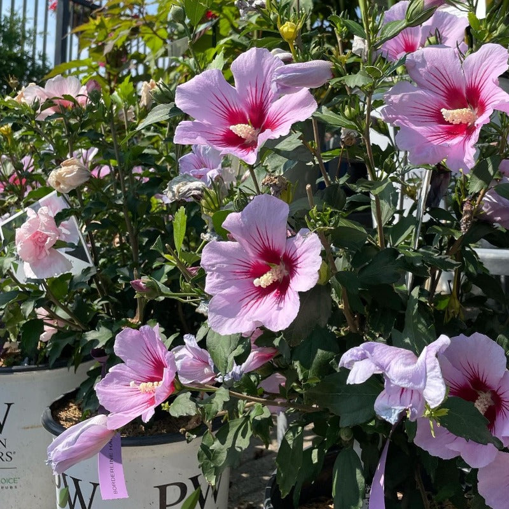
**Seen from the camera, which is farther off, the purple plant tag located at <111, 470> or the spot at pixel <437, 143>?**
purple plant tag located at <111, 470>

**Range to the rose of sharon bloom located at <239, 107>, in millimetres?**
742

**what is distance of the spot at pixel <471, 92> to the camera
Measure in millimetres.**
708

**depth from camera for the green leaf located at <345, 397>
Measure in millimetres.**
731

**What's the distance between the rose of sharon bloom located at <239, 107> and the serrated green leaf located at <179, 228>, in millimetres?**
107

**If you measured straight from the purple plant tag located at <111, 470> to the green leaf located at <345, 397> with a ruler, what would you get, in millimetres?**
246

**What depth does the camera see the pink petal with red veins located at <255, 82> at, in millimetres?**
730

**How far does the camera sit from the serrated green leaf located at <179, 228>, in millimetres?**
768

